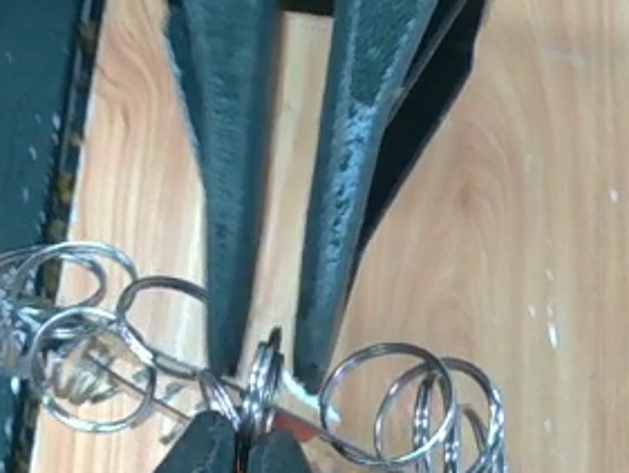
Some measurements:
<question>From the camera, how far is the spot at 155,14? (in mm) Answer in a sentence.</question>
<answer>Seen from the camera, the spot at 155,14 lies at a depth of 454 millimetres.</answer>
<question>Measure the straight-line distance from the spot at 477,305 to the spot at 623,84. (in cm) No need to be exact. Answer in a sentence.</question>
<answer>The direct distance between the spot at 477,305 and the spot at 623,84 works out to 13 centimetres.</answer>
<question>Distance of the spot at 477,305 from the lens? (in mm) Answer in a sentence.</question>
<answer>The spot at 477,305 appears at a camera distance of 410 millimetres.</answer>
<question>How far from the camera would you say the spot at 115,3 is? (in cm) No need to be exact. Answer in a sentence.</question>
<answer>The distance from the camera to the spot at 115,3 is 46 centimetres.</answer>
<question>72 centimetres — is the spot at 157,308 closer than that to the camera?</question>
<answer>Yes</answer>
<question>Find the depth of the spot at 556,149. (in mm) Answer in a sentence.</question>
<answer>The camera sees the spot at 556,149 at a depth of 436 millimetres.</answer>
